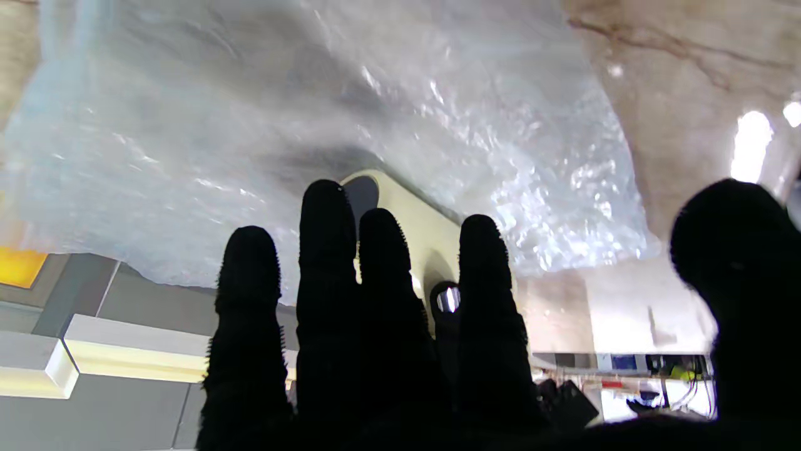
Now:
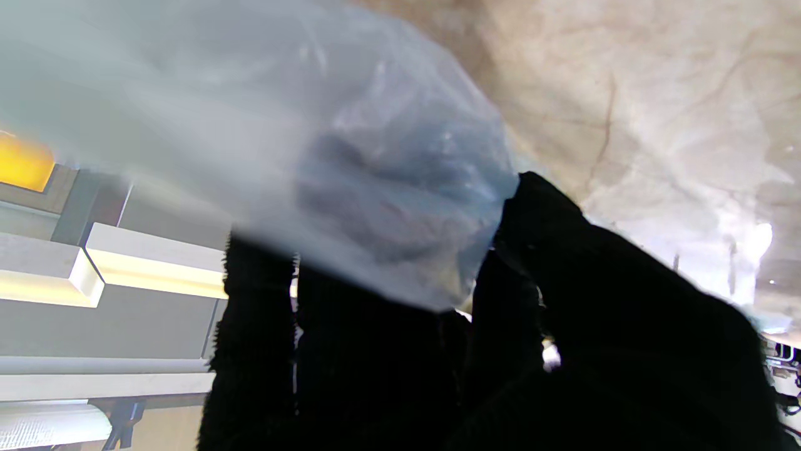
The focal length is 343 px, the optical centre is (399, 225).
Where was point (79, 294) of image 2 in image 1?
[53, 385]
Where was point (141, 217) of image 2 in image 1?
[120, 304]
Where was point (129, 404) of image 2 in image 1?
out of view
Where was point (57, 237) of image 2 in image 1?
[38, 330]
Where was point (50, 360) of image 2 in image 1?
out of view
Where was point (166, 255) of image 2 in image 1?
[142, 342]
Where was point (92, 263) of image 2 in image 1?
[69, 353]
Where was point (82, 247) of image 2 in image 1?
[61, 338]
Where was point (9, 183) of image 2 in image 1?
out of view
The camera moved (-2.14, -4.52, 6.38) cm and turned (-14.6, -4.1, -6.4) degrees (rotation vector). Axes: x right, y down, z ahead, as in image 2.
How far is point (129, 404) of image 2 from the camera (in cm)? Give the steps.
Match in image 1: out of view, so can't triangulate
Depth by eye ≈ 42.5 cm
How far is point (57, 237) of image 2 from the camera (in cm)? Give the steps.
Match in image 1: (38, 330)
Lens distortion: too large to triangulate
Depth by eye ≈ 38.9 cm
